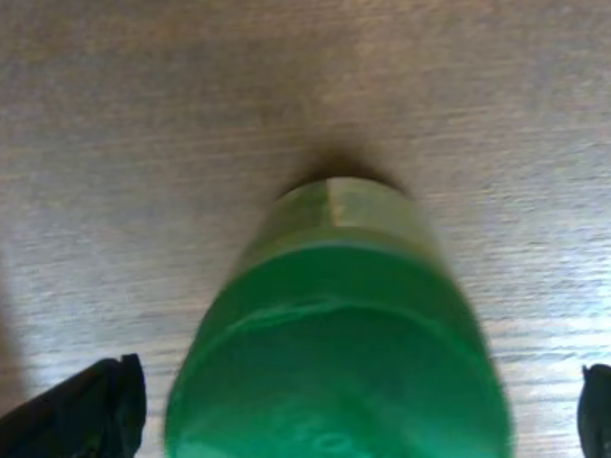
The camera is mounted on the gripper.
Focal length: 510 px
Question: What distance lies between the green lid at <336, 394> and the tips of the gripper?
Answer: 0.4 in.

